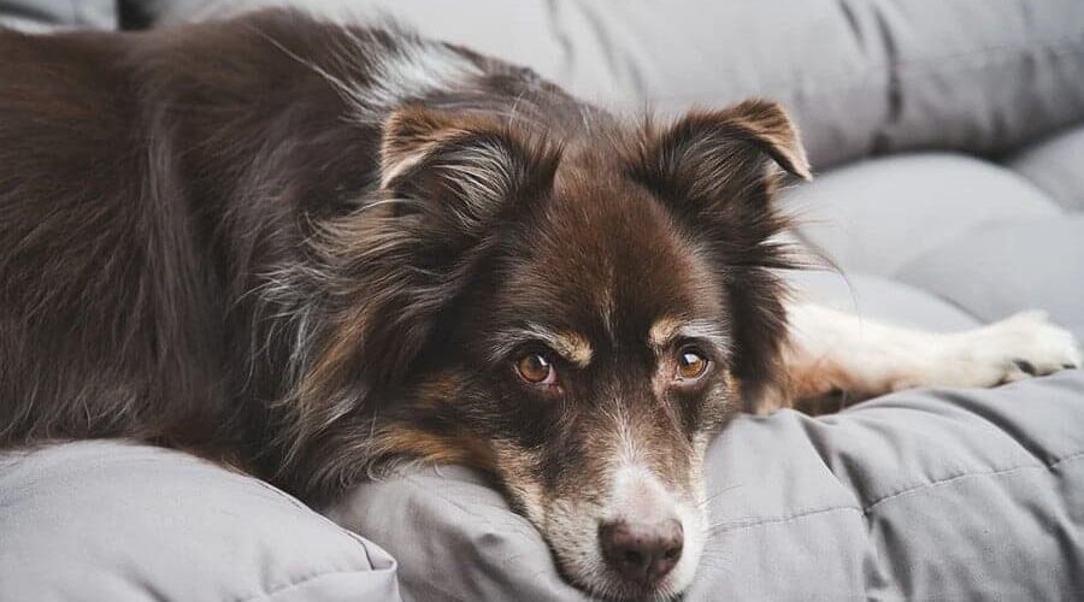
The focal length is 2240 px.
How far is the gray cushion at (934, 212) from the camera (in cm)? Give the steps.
Endpoints: (784, 200), (1061, 212)
Actual size ~ 17.3 cm
Size in the image = sqrt((1061 - 784)**2 + (212 - 200)**2) = 277 px
Distance = focal length * actual size / size in the image = 2240 * 17.3 / 277 = 139.9 cm
